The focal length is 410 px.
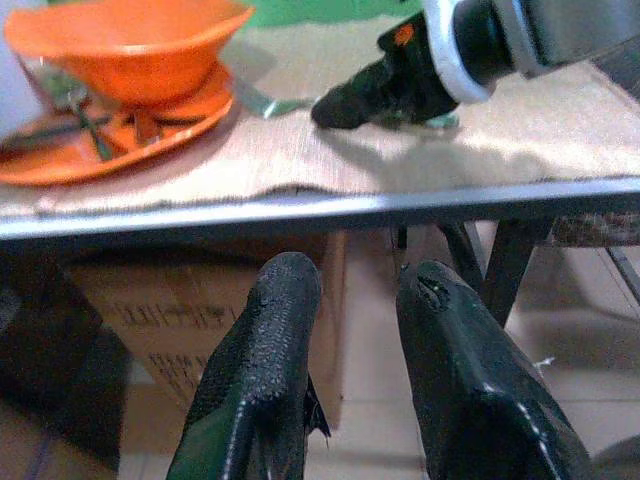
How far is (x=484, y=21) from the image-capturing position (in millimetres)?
181

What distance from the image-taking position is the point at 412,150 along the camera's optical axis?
0.279 meters

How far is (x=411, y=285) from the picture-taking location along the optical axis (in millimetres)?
87

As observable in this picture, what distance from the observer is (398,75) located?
0.736 feet

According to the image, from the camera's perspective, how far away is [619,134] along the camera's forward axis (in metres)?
0.274

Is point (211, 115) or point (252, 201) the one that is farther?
point (211, 115)

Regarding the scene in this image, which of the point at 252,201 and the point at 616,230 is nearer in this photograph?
the point at 252,201

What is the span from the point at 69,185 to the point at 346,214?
0.197 metres

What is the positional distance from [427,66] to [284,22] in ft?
1.078

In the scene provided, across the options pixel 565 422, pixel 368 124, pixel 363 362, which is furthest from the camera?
pixel 363 362

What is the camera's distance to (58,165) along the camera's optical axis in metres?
0.291

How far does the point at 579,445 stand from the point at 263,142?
0.914 ft

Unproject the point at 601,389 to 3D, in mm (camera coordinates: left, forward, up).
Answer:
(-549, 791, -288)

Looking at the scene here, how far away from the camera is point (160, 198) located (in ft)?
0.876

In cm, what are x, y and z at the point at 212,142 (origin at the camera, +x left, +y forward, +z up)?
(8.3, 30.8, 7.6)

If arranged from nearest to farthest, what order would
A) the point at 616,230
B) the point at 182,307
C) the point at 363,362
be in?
the point at 182,307
the point at 616,230
the point at 363,362

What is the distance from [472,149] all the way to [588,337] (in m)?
0.777

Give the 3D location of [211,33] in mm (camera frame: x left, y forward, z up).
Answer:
(76, 278, 145)

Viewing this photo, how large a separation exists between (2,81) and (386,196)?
0.259m

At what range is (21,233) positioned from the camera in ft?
0.848

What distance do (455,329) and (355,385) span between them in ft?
2.630

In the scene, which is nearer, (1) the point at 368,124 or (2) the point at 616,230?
(1) the point at 368,124

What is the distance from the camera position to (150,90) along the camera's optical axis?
12.21 inches
